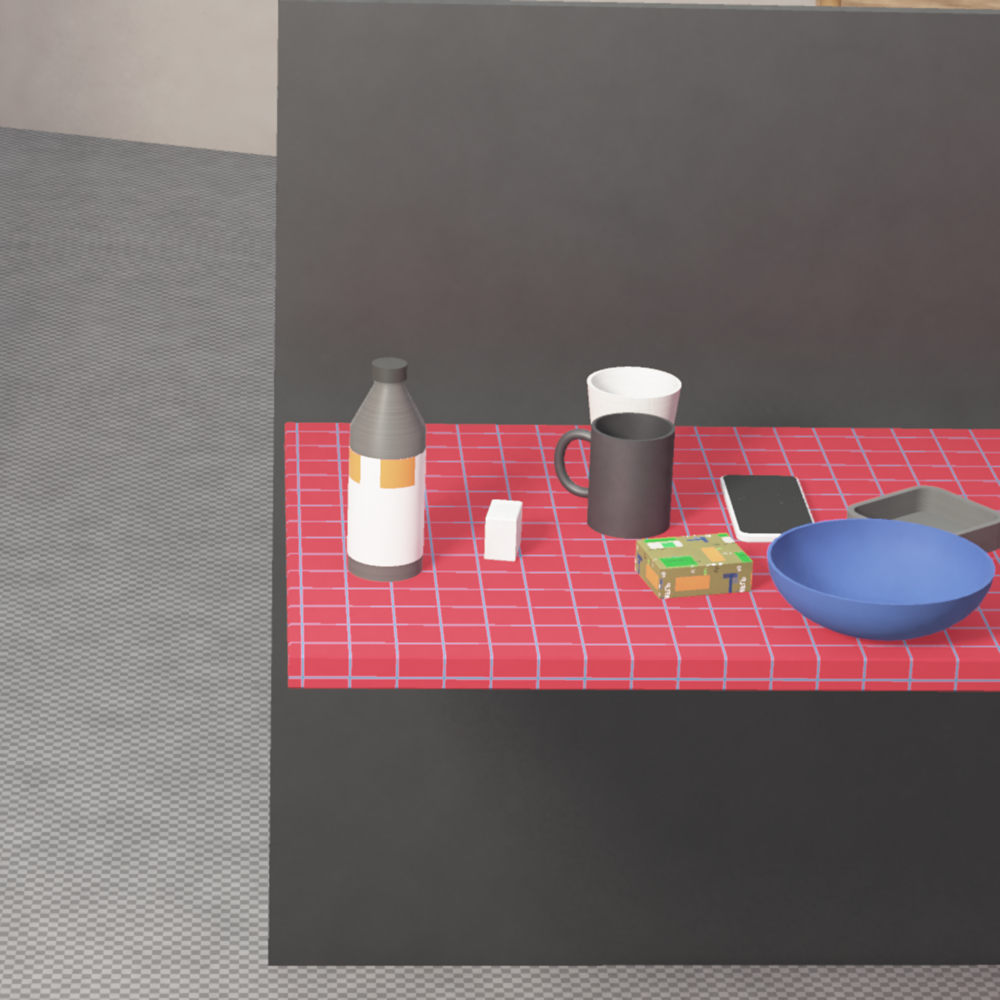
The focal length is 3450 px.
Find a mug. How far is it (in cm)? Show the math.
Pixel: (624, 473)
Endpoints: (609, 535), (616, 413)
Span in the image = sqrt((616 - 609)^2 + (535 - 413)^2) = 122 px
True span: about 11.4 cm
Distance from the camera = focal length * true span / span in the image = 3450 * 11.4 / 122 = 322.4 cm
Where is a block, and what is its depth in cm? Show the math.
Pixel: (503, 530)
Endpoints: (501, 559), (504, 501)
Span in the image = sqrt((504 - 501)^2 + (559 - 501)^2) = 58 px
True span: about 5.2 cm
Distance from the camera = focal length * true span / span in the image = 3450 * 5.2 / 58 = 309.3 cm
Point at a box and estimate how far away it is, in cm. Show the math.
Pixel: (693, 566)
Endpoints: (635, 570), (752, 561)
Span in the image = sqrt((752 - 635)^2 + (570 - 561)^2) = 117 px
True span: about 10.3 cm
Distance from the camera = focal length * true span / span in the image = 3450 * 10.3 / 117 = 303.7 cm
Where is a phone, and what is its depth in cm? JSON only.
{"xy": [764, 505], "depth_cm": 313.8}
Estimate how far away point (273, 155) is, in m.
6.62
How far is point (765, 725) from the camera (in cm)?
360.8
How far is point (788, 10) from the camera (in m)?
3.33
